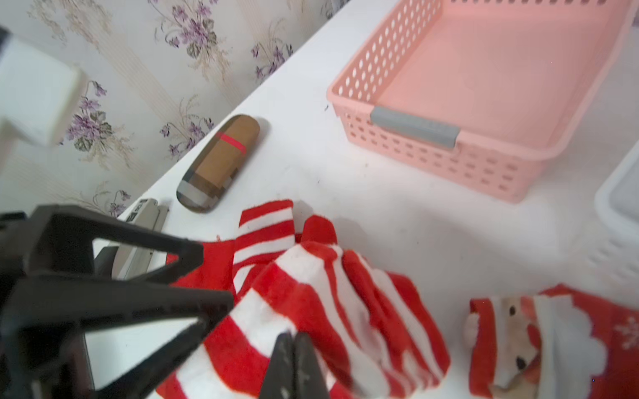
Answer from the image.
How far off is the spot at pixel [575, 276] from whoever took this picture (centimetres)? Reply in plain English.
The z-distance from the camera to the spot at pixel [575, 276] is 25.0 centimetres.
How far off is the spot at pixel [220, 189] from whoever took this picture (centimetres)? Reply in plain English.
The z-distance from the camera to the spot at pixel [220, 189] is 38.6 centimetres.
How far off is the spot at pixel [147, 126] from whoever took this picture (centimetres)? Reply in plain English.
The z-distance from the camera to the spot at pixel [147, 126] is 46.8 centimetres.
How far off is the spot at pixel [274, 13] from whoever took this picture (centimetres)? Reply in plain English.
The z-distance from the camera to the spot at pixel [274, 13] is 53.4 centimetres.
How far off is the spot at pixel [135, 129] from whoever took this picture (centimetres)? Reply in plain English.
The z-distance from the camera to the spot at pixel [135, 129] is 45.5 centimetres.
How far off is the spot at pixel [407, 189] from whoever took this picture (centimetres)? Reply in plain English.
The z-distance from the camera to the spot at pixel [407, 189] is 32.5 centimetres.
